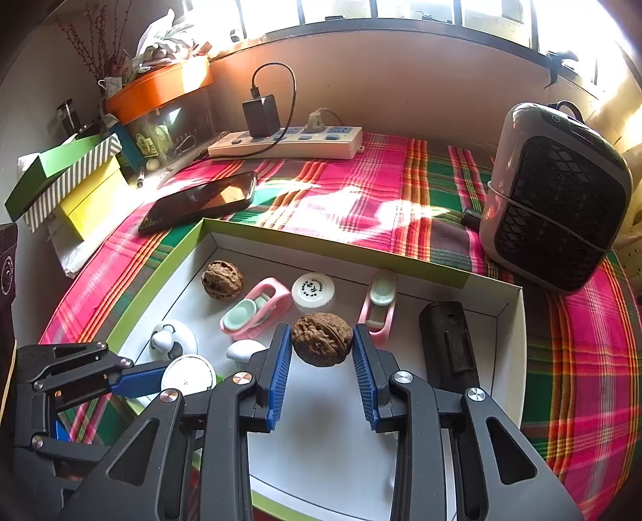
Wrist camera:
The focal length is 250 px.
Query: To slide the power strip until it touches the phone, which way, left or right, must the power strip be pushed as seen in the image?
Result: left
Query: Would the walnut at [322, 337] have a smaller row number than the phone in an image array where row 0 is the top?
Result: no
Query: Consider two statements: the phone is to the right of the power strip, and the phone is to the left of the power strip. Which statement holds, the first claim or the second claim?
Result: the second claim
Query: If I tell someone to run a cable straight from the camera to one object, which needs less cable, the power strip or the walnut?
Result: the walnut
